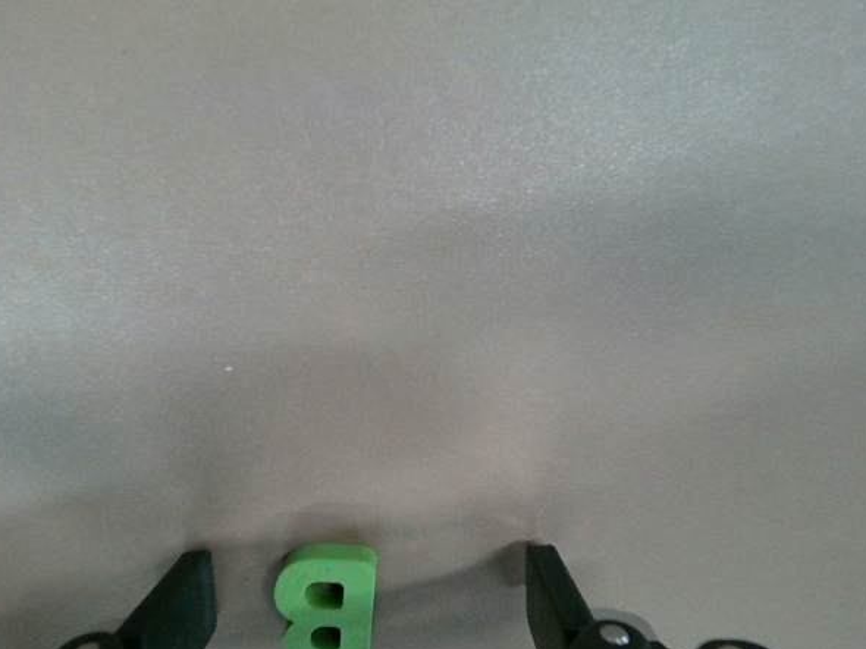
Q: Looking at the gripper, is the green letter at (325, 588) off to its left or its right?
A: left
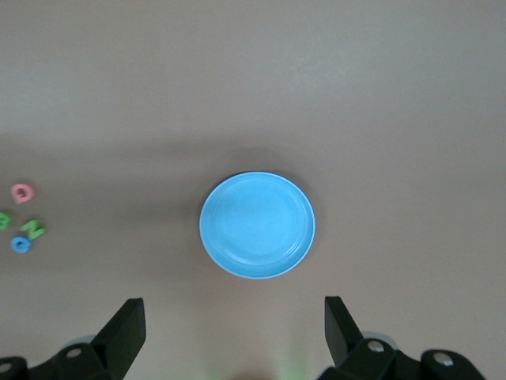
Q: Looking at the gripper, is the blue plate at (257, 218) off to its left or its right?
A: right
